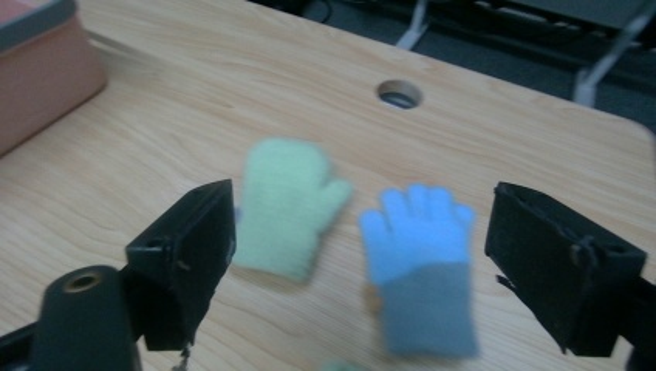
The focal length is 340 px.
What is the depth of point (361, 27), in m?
1.617
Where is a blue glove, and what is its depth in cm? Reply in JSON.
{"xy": [421, 262], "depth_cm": 23.1}
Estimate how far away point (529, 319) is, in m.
0.222
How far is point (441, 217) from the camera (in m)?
0.254
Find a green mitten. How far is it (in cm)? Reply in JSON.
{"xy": [287, 206], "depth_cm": 24.3}
